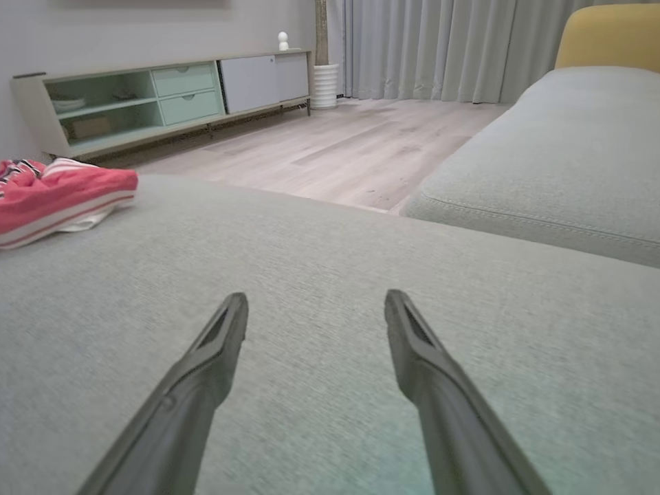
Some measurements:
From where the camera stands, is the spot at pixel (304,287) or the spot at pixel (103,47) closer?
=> Checking the spot at pixel (304,287) against the spot at pixel (103,47), the one with less depth is the spot at pixel (304,287).
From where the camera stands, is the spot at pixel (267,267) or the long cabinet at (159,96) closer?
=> Checking the spot at pixel (267,267) against the long cabinet at (159,96), the one with less depth is the spot at pixel (267,267).
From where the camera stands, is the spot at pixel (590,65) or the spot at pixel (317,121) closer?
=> Checking the spot at pixel (590,65) against the spot at pixel (317,121), the one with less depth is the spot at pixel (590,65).
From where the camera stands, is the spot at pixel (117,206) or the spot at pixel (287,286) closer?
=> Checking the spot at pixel (117,206) against the spot at pixel (287,286), the one with less depth is the spot at pixel (287,286).
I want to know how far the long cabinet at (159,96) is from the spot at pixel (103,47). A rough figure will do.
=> The real-world distance between the long cabinet at (159,96) and the spot at pixel (103,47) is approximately 17in.
